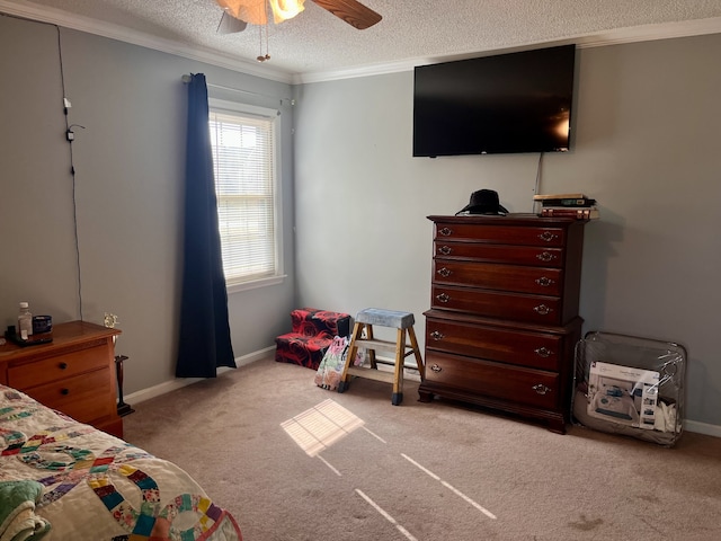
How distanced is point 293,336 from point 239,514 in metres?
2.19

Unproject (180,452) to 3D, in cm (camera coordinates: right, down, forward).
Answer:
(-100, 102, 284)

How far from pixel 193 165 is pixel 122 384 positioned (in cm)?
157

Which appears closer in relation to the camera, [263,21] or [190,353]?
[263,21]

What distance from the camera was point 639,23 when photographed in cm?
299

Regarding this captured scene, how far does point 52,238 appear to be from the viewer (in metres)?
2.98

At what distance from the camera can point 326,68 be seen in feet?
13.8

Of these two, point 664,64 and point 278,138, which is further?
point 278,138

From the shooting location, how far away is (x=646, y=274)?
3.22 meters

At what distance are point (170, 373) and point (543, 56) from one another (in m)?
3.39

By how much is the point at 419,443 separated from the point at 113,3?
2.98 metres

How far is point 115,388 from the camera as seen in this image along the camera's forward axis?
2.91 m

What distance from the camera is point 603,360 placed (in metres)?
3.34

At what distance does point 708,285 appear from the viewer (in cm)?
306

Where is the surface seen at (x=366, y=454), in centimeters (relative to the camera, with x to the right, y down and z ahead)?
(3, 103, 285)

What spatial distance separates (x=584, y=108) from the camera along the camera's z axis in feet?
10.9

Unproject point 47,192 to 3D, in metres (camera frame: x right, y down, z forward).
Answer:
(-1.81, -0.45, 2.94)

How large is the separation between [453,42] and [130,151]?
7.38ft

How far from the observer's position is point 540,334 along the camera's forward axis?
3088mm

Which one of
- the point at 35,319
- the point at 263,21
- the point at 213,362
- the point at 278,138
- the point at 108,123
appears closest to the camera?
the point at 263,21

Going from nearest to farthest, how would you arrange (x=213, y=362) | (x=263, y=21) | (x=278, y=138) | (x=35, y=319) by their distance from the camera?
(x=263, y=21) → (x=35, y=319) → (x=213, y=362) → (x=278, y=138)

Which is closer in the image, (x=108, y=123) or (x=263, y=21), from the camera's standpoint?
(x=263, y=21)

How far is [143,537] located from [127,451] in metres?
0.35
